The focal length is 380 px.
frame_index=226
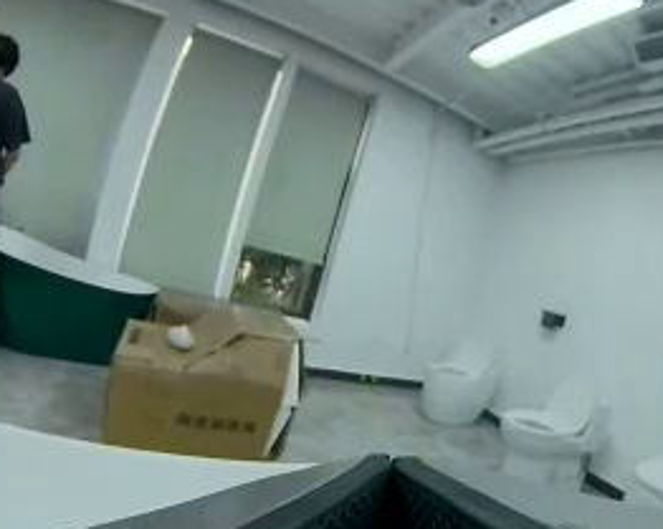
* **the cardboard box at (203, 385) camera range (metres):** 1.53
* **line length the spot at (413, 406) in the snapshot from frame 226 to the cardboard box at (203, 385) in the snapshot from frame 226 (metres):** 2.05
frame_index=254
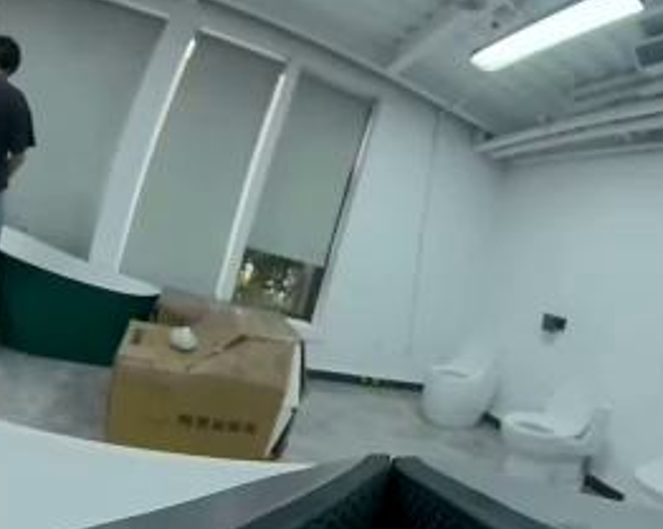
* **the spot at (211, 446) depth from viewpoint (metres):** 1.58
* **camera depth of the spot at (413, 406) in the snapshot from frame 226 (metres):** 3.03
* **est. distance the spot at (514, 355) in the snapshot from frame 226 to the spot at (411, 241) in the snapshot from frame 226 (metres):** 1.36
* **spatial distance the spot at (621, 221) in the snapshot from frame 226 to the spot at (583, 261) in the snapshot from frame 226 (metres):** 0.42
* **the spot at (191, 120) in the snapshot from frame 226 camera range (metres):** 2.81
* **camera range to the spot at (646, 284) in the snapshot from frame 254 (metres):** 2.05
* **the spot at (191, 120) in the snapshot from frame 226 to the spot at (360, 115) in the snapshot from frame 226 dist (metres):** 1.43
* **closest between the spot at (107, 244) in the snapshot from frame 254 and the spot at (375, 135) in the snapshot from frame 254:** spot at (107, 244) in the snapshot from frame 254
